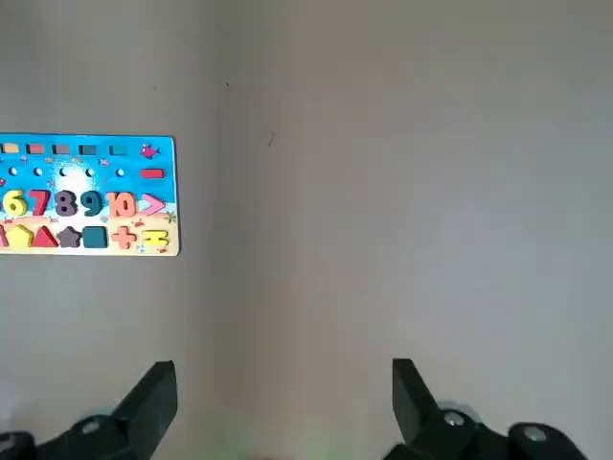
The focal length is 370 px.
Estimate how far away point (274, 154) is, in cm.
54.3
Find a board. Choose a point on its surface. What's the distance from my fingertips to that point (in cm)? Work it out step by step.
Where the fingertips would meet: at (287, 361), depth: about 15.6 cm
Board: at (83, 195), depth: about 54.7 cm
Ahead = object depth - fingertip depth = 54.7 - 15.6 = 39.1 cm
Right of the fingertips: about -32.4 cm
Down from the fingertips: about -10.8 cm
Total distance = sqrt(ahead^2 + right^2 + down^2) = sqrt(39.1^2 + (-32.4)^2 + (-10.8)^2) = 51.9 cm
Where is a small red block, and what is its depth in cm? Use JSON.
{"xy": [147, 172], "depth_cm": 54.2}
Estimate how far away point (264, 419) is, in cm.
62.1
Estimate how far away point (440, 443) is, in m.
0.088
